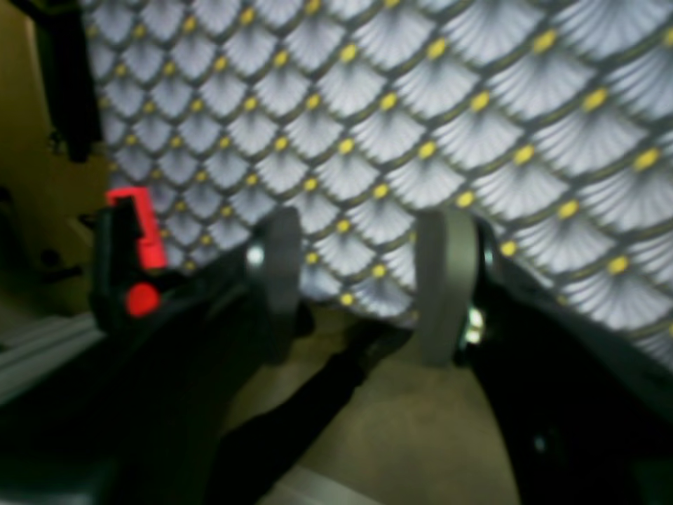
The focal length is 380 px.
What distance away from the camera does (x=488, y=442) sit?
108.0 cm

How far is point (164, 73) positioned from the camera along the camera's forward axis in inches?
8.80

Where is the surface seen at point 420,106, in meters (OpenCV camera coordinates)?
(0.035, -0.061, 0.157)

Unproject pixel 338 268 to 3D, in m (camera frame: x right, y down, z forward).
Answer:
(0.001, 0.009, 0.195)

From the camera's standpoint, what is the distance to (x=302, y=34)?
0.575 feet

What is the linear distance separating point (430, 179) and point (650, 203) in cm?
8.0

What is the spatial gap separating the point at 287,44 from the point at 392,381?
45.37 inches

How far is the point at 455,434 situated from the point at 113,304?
3.750 ft

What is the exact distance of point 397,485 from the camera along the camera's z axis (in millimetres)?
1289

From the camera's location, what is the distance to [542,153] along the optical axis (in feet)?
0.453

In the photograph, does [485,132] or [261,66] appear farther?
[261,66]

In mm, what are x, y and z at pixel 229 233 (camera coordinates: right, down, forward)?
(-62, -11, 228)

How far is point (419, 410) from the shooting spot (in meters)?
1.171

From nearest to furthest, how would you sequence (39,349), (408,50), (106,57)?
(408,50), (106,57), (39,349)

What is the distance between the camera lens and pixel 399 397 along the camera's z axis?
1197 millimetres

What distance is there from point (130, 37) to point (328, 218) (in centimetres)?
16.3

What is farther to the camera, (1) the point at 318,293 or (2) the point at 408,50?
(1) the point at 318,293

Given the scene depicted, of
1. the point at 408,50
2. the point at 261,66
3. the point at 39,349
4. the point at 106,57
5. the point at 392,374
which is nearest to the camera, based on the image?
the point at 408,50

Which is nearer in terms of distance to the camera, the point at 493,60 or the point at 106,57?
the point at 493,60

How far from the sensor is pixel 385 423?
4.095 feet

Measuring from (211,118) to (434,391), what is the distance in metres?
1.101

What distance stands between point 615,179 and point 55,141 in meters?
1.253

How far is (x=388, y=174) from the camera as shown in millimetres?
171
